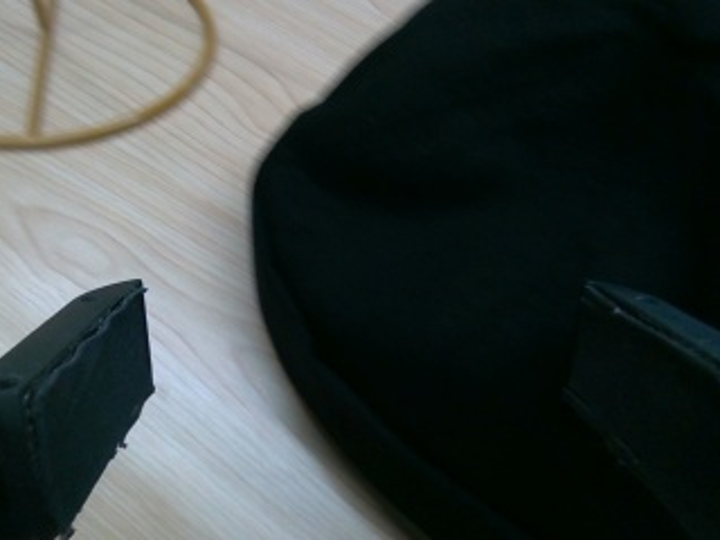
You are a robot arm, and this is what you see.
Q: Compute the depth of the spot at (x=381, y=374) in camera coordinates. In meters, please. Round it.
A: 0.13
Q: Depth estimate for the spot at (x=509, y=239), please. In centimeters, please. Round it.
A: 14
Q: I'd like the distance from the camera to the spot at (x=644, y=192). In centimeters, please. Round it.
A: 13
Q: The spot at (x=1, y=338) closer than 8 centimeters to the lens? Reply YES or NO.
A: NO.
